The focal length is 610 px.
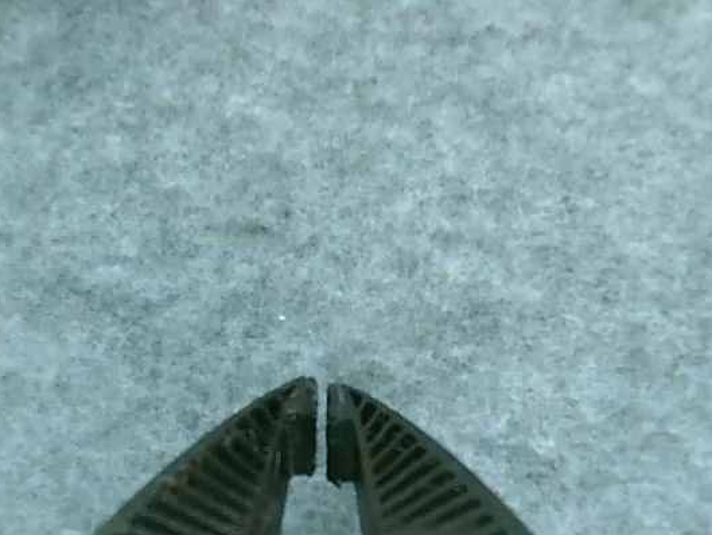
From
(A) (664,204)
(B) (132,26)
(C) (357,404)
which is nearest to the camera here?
(C) (357,404)

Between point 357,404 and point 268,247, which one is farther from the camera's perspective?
point 268,247

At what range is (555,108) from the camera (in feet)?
0.474

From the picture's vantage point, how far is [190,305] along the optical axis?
0.145 meters

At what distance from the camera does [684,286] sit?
13.5 centimetres

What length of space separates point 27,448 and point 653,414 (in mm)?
143

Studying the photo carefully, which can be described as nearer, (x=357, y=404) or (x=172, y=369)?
(x=357, y=404)

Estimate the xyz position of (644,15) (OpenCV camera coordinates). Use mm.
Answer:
(69, -60, 146)

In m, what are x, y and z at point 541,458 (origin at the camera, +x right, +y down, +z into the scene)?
(0.041, 0.042, 0.131)

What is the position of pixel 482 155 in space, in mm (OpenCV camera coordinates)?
(30, -27, 144)

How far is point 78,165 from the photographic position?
155 millimetres

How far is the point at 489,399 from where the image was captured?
0.441ft

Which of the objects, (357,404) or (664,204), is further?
(664,204)

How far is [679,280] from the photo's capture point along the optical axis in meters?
0.135

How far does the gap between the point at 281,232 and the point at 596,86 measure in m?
0.082

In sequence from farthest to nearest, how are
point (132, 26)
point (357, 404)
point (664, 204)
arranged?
point (132, 26) → point (664, 204) → point (357, 404)

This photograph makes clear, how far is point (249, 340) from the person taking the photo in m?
0.142

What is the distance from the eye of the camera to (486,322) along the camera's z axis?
0.137m

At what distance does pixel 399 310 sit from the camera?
140 mm

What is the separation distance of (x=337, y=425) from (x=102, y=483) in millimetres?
67

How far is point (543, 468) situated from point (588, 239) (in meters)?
0.052

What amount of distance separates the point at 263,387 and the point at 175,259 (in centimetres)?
3.8

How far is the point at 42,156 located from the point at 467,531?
13.6cm
